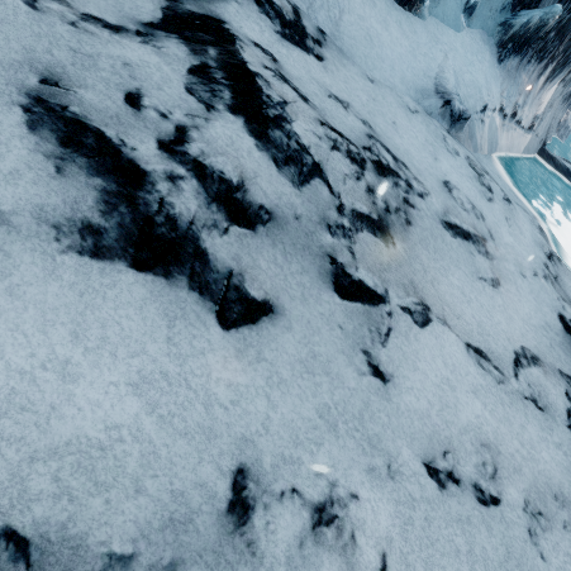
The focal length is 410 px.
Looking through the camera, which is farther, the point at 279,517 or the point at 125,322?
the point at 125,322

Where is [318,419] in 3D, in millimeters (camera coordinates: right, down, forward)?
(301, 1175, 3479)

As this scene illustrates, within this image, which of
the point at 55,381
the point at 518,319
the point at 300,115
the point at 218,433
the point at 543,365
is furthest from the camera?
the point at 518,319

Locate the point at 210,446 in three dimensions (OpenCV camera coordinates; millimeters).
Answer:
(-525, 1165, 2942)

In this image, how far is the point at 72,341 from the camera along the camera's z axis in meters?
2.94

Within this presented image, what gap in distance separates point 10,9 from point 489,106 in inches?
498

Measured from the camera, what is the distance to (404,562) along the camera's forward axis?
10.3 ft

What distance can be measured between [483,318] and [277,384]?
13.0 feet

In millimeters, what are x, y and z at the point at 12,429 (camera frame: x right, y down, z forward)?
(-1569, 842, 2470)

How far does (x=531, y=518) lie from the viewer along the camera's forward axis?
4024mm

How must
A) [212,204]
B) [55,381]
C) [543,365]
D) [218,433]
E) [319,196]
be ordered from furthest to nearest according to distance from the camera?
[543,365]
[319,196]
[212,204]
[218,433]
[55,381]

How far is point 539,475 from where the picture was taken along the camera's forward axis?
452 centimetres

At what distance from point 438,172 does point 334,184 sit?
13.3 feet

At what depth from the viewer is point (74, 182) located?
3516 millimetres

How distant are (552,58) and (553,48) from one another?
1.45 feet

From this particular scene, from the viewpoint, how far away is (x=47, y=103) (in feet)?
12.4

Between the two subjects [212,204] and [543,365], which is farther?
[543,365]

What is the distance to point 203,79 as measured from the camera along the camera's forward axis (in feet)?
16.0

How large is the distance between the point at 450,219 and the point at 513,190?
702cm

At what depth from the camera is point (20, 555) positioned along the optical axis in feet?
6.97

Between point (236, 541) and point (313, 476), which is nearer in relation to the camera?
point (236, 541)

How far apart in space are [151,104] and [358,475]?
4.06 meters

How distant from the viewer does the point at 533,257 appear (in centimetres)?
882
